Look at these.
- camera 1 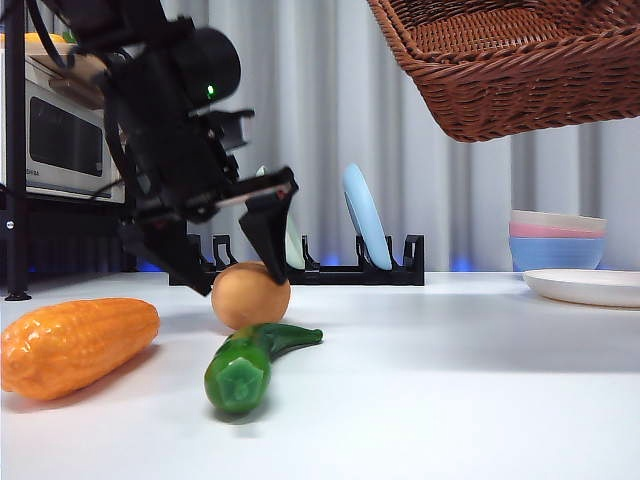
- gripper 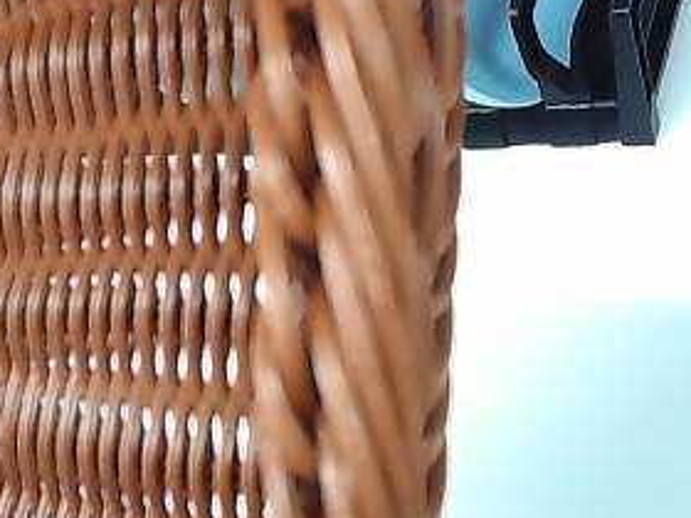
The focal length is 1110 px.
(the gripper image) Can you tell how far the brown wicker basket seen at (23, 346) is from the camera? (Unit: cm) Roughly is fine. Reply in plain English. Along the camera's viewing axis, the brown wicker basket seen at (23, 346) is 21cm out.
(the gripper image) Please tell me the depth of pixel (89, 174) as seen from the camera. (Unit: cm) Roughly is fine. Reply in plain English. The camera is separated from pixel (89, 174) by 21cm.
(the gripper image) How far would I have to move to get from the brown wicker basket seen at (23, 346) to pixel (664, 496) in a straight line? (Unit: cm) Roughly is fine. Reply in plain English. Taking depth into account, the brown wicker basket seen at (23, 346) and pixel (664, 496) are 29cm apart.
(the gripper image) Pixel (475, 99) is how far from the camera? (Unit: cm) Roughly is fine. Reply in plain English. The distance between the lens and pixel (475, 99) is 54cm.
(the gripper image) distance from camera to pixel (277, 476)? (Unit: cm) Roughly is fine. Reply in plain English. Pixel (277, 476) is at a depth of 10cm.
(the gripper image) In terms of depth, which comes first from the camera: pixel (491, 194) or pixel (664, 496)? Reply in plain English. Looking at pixel (491, 194) and pixel (664, 496), the camera sits closer to pixel (664, 496).
